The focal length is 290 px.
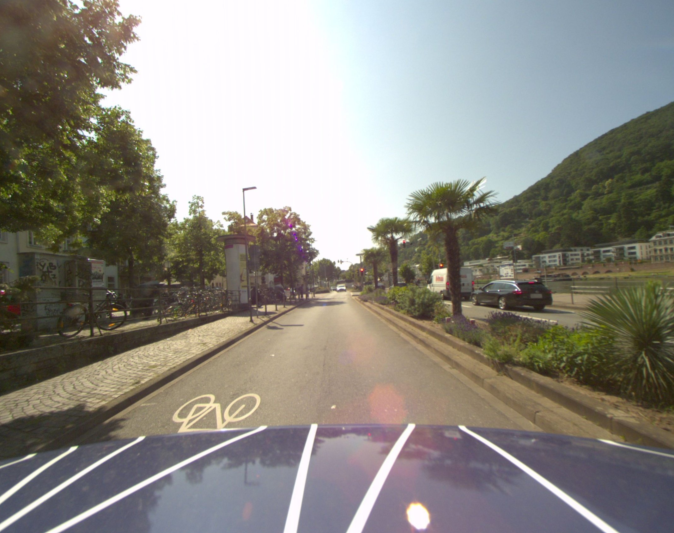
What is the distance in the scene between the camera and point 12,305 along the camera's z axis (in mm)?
4222

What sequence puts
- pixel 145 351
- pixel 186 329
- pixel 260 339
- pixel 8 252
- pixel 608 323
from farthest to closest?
1. pixel 8 252
2. pixel 186 329
3. pixel 260 339
4. pixel 145 351
5. pixel 608 323

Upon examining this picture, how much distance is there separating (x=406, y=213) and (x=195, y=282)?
36.0 meters

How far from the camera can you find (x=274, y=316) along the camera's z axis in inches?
528

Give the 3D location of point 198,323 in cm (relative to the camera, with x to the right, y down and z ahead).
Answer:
(-505, 208, 995)

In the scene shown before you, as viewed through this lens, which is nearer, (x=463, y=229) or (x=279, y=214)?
(x=463, y=229)

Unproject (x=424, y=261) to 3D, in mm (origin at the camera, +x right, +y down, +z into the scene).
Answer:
(12074, -637, 41659)

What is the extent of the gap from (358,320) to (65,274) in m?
10.1

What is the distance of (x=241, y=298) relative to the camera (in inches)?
655

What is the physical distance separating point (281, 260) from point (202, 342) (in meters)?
19.3

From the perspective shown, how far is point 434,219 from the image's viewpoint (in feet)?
26.8

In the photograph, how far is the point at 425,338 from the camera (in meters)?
7.30

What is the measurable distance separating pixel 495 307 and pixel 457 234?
951 centimetres

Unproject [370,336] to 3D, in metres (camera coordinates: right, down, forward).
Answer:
(0.97, 2.16, 8.84)

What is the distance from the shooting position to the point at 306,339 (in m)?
8.41

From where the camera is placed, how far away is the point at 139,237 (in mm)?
15220

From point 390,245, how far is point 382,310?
10.8 ft

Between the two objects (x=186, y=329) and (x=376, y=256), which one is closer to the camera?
(x=186, y=329)

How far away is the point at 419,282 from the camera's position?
4470 centimetres

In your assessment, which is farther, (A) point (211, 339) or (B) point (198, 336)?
(B) point (198, 336)

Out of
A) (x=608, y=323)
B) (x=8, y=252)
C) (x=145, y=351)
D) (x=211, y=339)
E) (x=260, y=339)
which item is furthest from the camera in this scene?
(x=8, y=252)

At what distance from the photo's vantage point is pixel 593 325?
11.7ft

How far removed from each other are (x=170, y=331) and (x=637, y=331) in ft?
31.4
